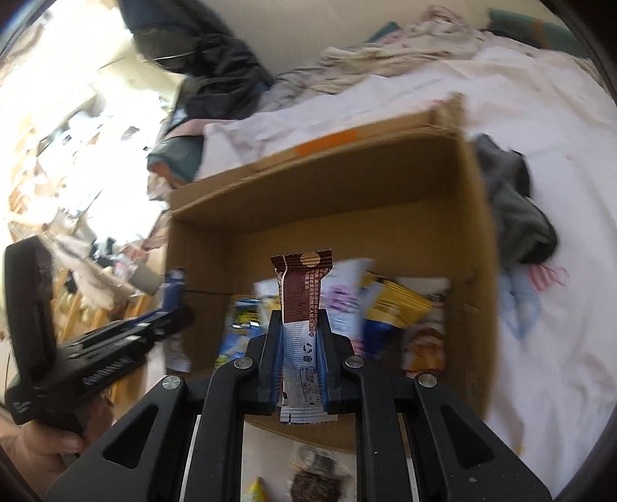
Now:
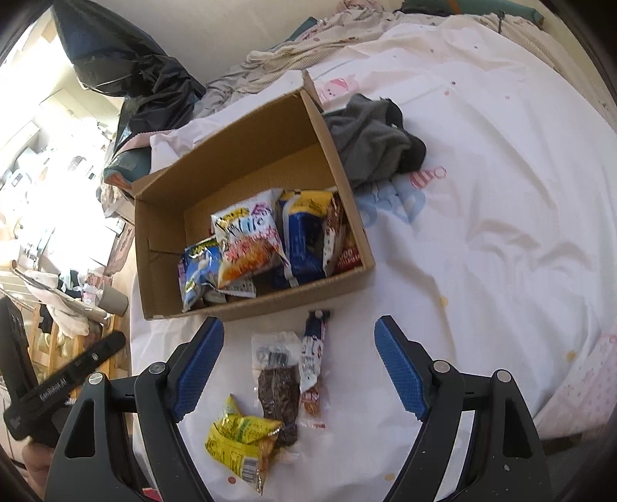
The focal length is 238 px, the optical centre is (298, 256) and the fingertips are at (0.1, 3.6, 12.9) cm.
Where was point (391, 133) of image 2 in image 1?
[531, 214]
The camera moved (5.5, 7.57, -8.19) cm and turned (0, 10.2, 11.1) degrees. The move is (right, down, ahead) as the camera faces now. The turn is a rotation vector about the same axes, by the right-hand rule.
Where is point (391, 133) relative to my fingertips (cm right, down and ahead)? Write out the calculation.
In image 1: (531, 214)
Lens distortion: too large to triangulate
Depth ≈ 24.3 cm
Right of the camera ≈ 11.2 cm
Down from the camera ≈ -14.8 cm
From the fingertips = (right, down, depth) - fingertips = (11.2, -14.8, 24.3) - (0.1, 3.6, 12.9) = (11.1, -18.4, 11.4) cm
Between the fingers? no
